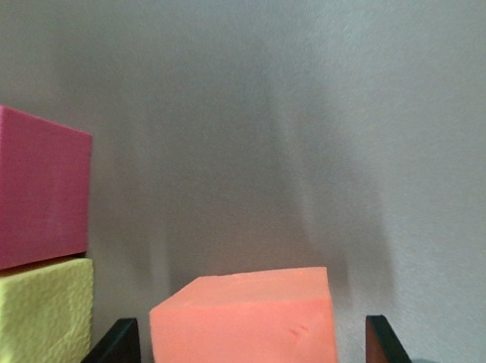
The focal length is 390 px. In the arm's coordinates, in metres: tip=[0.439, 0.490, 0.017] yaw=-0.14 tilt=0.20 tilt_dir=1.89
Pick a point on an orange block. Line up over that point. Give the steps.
Orange block: pixel (246, 346)
Going straight down, the gripper lands at: (253, 322)
Error right in the picture ≈ 0.005 m
Error up in the picture ≈ 0.007 m (measured parallel to the ground, though from here the point appears below the landing spot)
Picture right, in the arm's axes = (cos(yaw), sin(yaw)) = (cos(-0.14), sin(-0.14)) = (0.990, -0.140)
Picture up, in the arm's axes = (-sin(yaw), cos(yaw)) = (0.140, 0.990)
Move = error right · picture right + error up · picture up = 0.005 · (0.990, -0.140) + 0.007 · (0.140, 0.990) = (0.006, 0.006) m
Target = tip + move = (0.439, 0.490) + (0.006, 0.006) = (0.445, 0.496) m
Distance to move = √(0.006² + 0.006²) = 0.008 m
Already lined up (within 0.02 m)? 0.008 < 0.02, so yes
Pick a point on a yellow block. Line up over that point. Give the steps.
Yellow block: pixel (18, 325)
Going straight down, the gripper lands at: (253, 322)
Error right in the picture ≈ -0.086 m
Error up in the picture ≈ 0.005 m
Picture right, in the arm's axes = (cos(yaw), sin(yaw)) = (cos(-0.14), sin(-0.14)) = (0.990, -0.140)
Picture up, in the arm's axes = (-sin(yaw), cos(yaw)) = (0.140, 0.990)
Move = error right · picture right + error up · picture up = -0.086 · (0.990, -0.140) + 0.005 · (0.140, 0.990) = (-0.084, 0.017) m
Target = tip + move = (0.439, 0.490) + (-0.084, 0.017) = (0.355, 0.507) m
Distance to move = √((-0.084)² + 0.017²) = 0.086 m
Already lined up (within 0.02 m)? 0.086 ≥ 0.02, so no
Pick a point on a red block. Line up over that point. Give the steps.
Red block: pixel (18, 186)
Going straight down, the gripper lands at: (253, 322)
Error right in the picture ≈ -0.086 m
Error up in the picture ≈ 0.059 m
Picture right, in the arm's axes = (cos(yaw), sin(yaw)) = (cos(-0.14), sin(-0.14)) = (0.990, -0.140)
Picture up, in the arm's axes = (-sin(yaw), cos(yaw)) = (0.140, 0.990)
Move = error right · picture right + error up · picture up = -0.086 · (0.990, -0.140) + 0.059 · (0.140, 0.990) = (-0.077, 0.070) m
Target = tip + move = (0.439, 0.490) + (-0.077, 0.070) = (0.362, 0.560) m
Distance to move = √((-0.077)² + 0.070²) = 0.104 m
Already lined up (within 0.02 m)? 0.104 ≥ 0.02, so no
